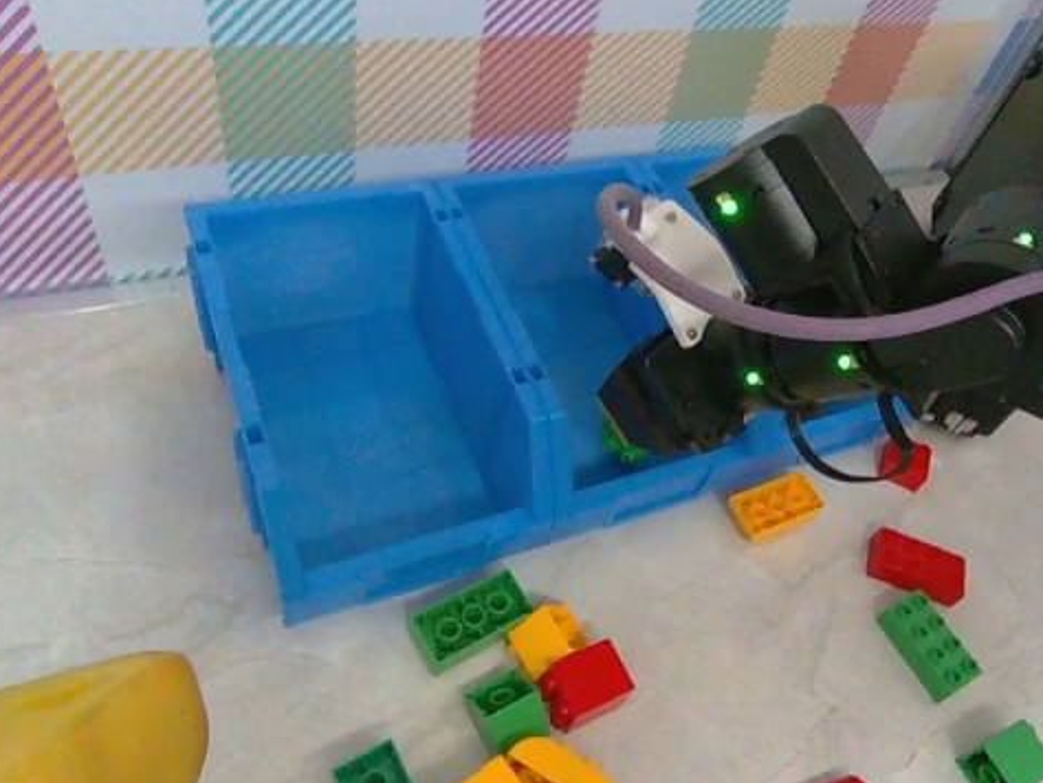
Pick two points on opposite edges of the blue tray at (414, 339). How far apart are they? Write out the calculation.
Actual size ≈ 24.5 cm
Edges: (441, 180), (538, 544)
Apparent size = √((538 - 441)² + (544 - 180)²) = 377 px
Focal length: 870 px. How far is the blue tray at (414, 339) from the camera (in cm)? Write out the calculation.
Distance = focal length × actual size / apparent size = 870 × 24.5 / 377 = 56.5 cm
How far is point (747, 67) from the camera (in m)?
0.74
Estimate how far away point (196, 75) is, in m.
0.53
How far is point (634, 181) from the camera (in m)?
0.63
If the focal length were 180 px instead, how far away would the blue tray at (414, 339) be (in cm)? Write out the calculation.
Distance = focal length × actual size / apparent size = 180 × 24.5 / 377 = 11.7 cm
